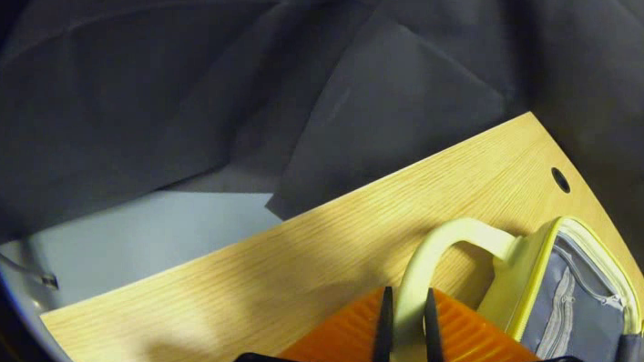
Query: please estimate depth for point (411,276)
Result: 135mm
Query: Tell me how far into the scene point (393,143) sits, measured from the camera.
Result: 755mm
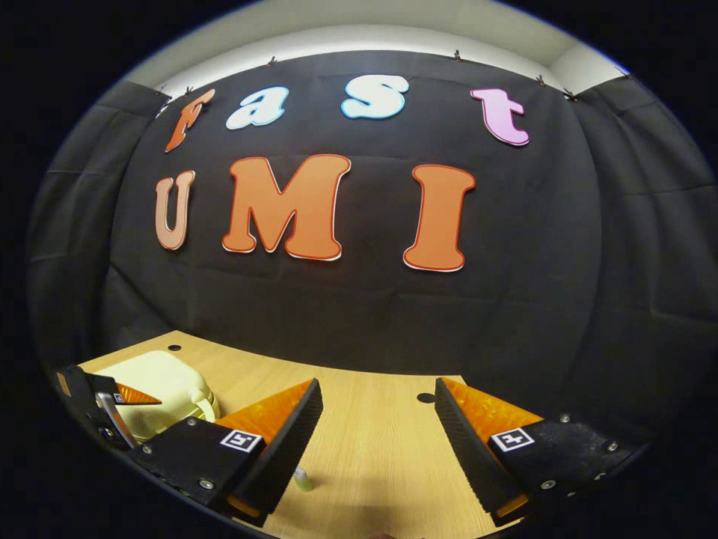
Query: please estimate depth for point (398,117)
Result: 530mm
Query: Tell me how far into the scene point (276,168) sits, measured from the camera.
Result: 581mm
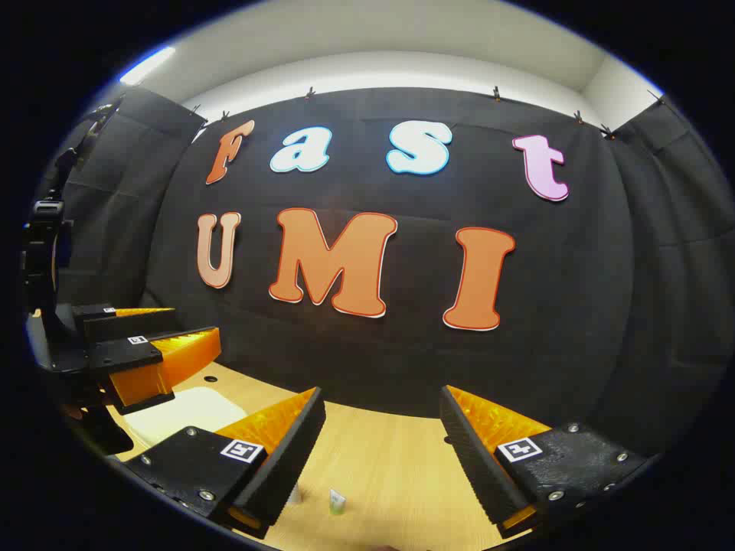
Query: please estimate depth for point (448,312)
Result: 595mm
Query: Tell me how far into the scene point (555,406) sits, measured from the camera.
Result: 501mm
